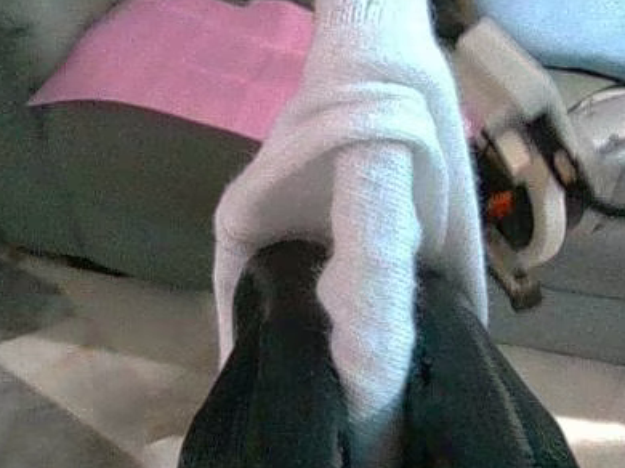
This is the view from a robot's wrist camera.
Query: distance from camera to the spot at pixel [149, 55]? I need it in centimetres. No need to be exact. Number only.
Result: 90
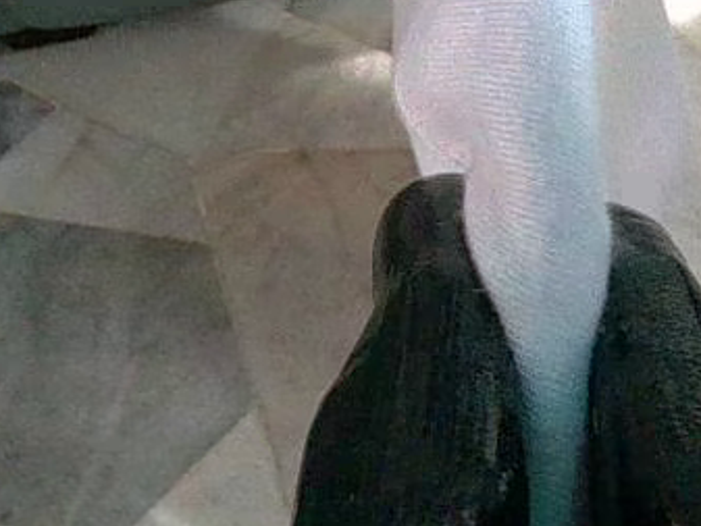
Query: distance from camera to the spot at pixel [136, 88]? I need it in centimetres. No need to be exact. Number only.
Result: 100
